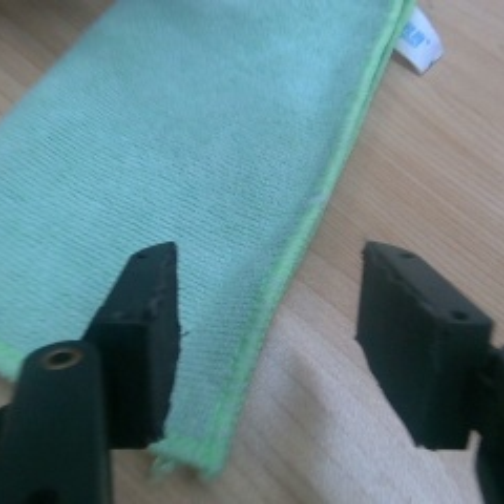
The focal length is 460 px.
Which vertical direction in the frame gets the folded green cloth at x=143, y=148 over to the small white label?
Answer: Up.
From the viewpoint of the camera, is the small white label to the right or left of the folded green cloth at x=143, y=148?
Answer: Right.
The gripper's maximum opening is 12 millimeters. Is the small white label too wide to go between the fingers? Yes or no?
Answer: Yes.
